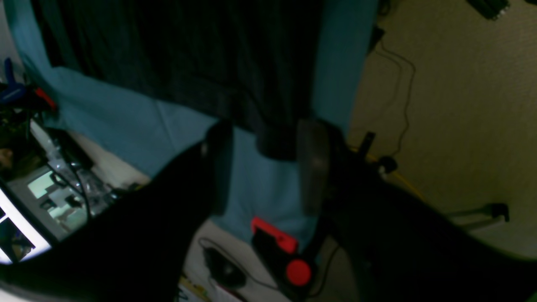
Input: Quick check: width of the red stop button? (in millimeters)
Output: 25 mm
